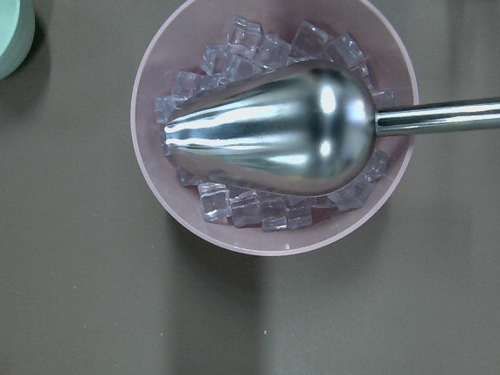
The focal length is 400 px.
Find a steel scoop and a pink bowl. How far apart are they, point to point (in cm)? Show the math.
Steel scoop: pixel (292, 130), depth: about 26.3 cm
Pink bowl: pixel (198, 24), depth: about 30.5 cm
Gap across the image: about 11.1 cm
Depth gap = 30.5 - 26.3 = 4.2 cm
Distance = sqrt(gap across the image^2 + depth gap^2) = sqrt(11.1^2 + 4.2^2) = 11.9 cm
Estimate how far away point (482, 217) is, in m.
0.355
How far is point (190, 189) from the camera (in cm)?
32.5
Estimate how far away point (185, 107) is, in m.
0.300
